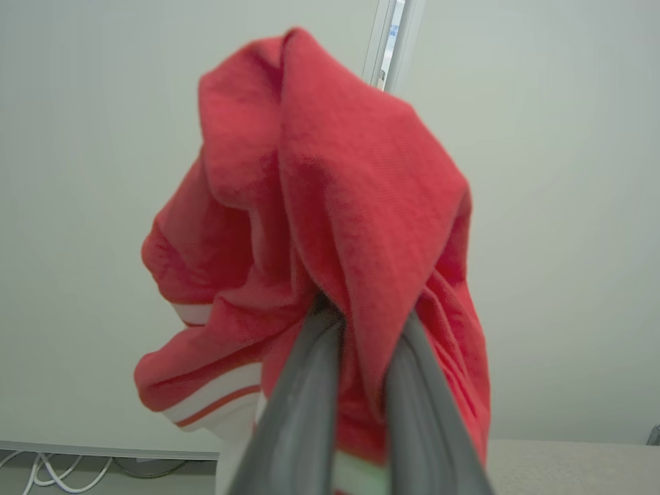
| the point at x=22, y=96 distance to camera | 536 mm. |
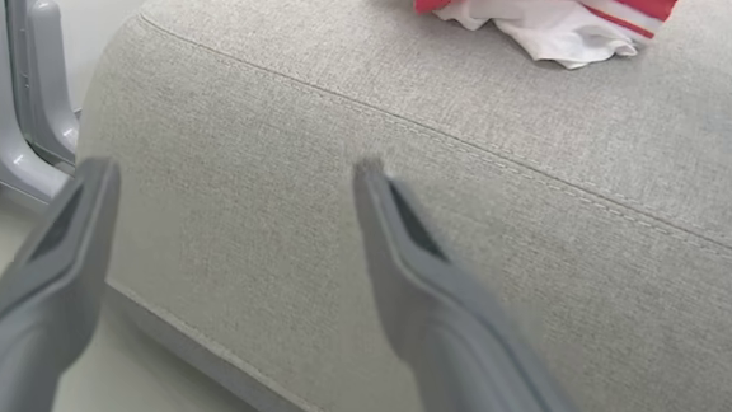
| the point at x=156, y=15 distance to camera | 416 mm. |
